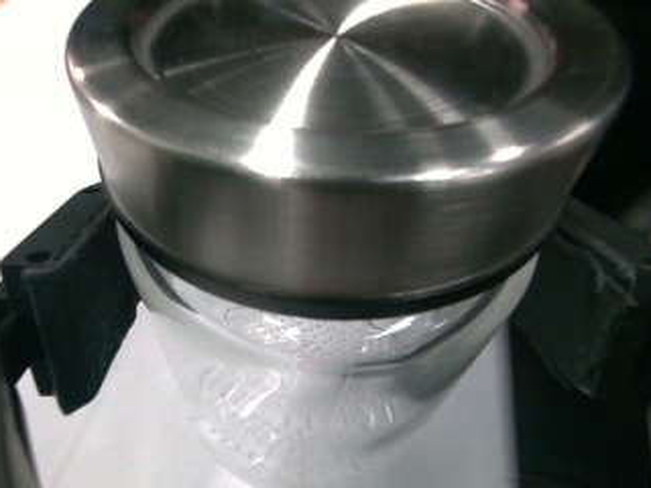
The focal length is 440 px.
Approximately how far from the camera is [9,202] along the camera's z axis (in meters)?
0.28

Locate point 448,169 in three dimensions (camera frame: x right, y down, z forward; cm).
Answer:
(1.3, -0.8, 4.8)

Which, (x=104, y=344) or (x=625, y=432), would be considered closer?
(x=104, y=344)

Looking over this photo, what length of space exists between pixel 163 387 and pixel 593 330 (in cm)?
19.9

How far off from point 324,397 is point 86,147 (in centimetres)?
32.0

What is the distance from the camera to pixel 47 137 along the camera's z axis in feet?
1.07

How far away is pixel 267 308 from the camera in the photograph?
6.0 cm

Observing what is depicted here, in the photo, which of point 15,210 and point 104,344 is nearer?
point 104,344

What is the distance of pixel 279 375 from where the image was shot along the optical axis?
0.07 m

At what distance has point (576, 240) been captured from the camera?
8.1cm

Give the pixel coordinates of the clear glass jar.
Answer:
[306, 405]

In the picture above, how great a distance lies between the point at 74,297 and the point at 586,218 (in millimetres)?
93

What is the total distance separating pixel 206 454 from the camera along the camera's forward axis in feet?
0.66

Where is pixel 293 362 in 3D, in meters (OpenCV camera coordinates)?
(-0.005, 0.019, 0.070)

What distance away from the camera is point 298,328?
6.4cm

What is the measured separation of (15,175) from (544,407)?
0.36 metres

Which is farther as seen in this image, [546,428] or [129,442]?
[546,428]

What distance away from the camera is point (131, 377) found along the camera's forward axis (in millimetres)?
219
